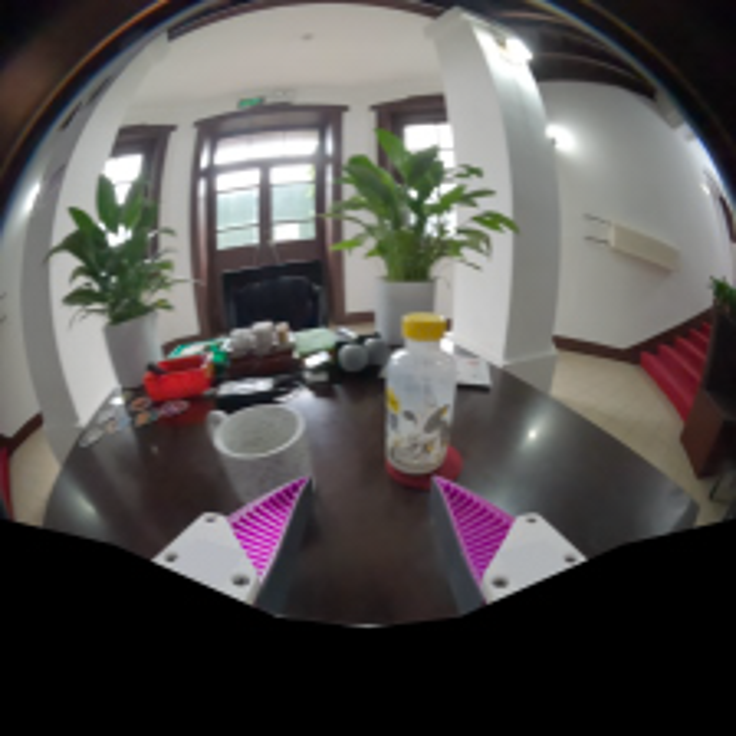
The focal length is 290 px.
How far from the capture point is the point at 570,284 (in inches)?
98.20

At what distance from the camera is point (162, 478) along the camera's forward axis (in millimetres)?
270

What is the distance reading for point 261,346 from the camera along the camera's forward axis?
0.569 meters

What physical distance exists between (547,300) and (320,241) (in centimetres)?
292.0

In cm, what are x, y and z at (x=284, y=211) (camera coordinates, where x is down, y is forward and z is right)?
(-194.1, 311.6, -106.2)

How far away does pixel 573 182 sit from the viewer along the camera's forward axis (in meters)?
2.006

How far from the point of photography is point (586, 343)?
2529 millimetres

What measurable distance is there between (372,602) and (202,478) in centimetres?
24.2

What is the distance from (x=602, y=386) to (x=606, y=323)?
100.3 cm

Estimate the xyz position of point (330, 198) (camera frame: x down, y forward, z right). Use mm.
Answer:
(-2056, 3066, -475)

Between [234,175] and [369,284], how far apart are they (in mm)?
2313

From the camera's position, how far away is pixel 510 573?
2.42 inches

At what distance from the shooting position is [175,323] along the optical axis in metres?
2.904

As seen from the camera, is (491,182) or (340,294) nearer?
(491,182)

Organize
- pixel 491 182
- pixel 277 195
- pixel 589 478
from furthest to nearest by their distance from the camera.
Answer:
pixel 277 195 → pixel 491 182 → pixel 589 478

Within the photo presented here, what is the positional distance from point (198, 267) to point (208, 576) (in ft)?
11.984

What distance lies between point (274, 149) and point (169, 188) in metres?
1.413

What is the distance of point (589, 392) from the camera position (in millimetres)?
1777

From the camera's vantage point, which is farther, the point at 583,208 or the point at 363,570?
the point at 583,208

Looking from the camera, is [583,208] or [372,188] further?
[583,208]

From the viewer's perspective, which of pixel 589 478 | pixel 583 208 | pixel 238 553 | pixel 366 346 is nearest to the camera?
pixel 238 553

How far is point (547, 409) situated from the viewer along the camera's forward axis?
1.314 ft

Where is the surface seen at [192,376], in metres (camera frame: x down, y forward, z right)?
(0.017, 0.452, -0.322)
